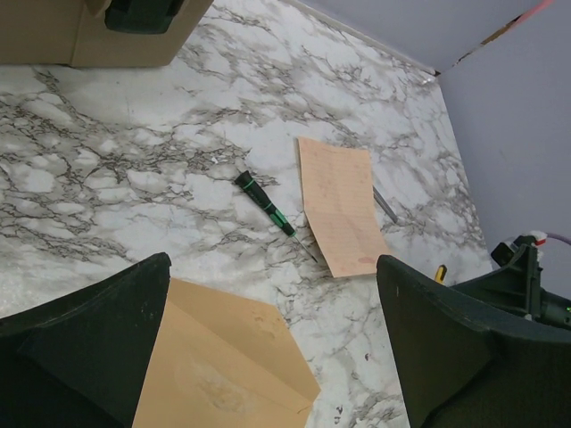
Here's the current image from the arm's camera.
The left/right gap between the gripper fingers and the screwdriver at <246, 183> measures 4 cm to the left.
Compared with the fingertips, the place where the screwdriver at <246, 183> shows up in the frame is higher.
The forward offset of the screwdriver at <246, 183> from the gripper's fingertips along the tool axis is 21 cm.
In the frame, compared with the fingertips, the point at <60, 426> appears lower.
